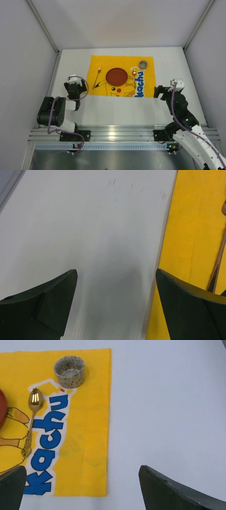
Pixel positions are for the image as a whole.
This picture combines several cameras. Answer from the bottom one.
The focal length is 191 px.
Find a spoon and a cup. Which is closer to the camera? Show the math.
Spoon: at (31, 420), depth ≈ 40.9 cm
Cup: at (70, 371), depth ≈ 46.1 cm
Depths: 40.9 < 46.1
Closer to the camera: spoon
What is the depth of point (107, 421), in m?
0.391
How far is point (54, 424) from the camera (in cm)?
40.1
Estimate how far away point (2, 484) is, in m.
0.106
